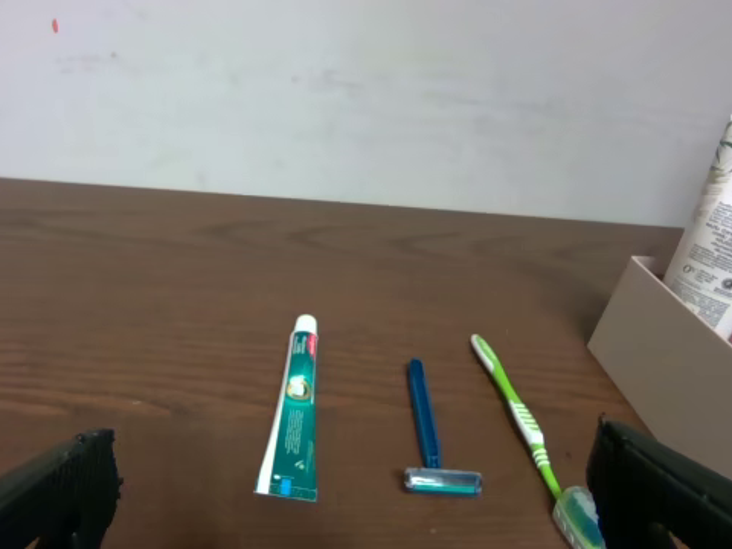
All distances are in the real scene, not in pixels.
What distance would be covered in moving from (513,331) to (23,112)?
0.549 m

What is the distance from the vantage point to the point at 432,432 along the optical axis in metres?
0.315

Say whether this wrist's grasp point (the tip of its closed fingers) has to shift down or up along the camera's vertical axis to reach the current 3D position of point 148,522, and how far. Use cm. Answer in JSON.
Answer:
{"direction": "down", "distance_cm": 9.1}

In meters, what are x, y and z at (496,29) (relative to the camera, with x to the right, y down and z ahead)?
(0.139, -0.262, 0.535)

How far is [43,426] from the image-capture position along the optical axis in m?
0.281

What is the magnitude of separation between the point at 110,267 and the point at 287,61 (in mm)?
279

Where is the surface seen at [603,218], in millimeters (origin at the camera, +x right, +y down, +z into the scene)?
(323, -76, 688)

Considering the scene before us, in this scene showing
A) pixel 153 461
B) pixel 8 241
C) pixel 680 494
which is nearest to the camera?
pixel 680 494

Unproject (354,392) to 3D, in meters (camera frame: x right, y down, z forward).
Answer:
(-0.008, 0.083, 0.346)

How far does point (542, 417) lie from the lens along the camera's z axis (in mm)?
353

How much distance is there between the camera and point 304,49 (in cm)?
51.8

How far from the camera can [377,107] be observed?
0.562 metres

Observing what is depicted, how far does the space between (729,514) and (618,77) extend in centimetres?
63.0

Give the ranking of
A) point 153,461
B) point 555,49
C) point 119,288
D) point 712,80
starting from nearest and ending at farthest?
point 153,461 → point 119,288 → point 555,49 → point 712,80

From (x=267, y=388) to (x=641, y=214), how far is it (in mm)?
592

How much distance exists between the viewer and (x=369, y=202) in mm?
626

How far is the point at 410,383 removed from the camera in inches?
14.18

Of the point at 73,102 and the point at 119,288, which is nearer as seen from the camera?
the point at 119,288

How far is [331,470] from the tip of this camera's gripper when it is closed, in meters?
0.209

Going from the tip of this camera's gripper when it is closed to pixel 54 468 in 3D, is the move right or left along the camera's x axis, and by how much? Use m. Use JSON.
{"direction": "left", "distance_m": 0.043}

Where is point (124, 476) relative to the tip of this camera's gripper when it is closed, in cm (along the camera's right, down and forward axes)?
(-12.6, 7.6, 16.7)

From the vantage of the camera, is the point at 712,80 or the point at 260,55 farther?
the point at 712,80

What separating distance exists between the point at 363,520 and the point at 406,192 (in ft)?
1.427

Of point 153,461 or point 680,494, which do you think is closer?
point 680,494

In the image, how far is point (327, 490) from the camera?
27.6 cm

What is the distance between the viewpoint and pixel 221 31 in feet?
1.632

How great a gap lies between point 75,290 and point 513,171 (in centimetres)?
50.4
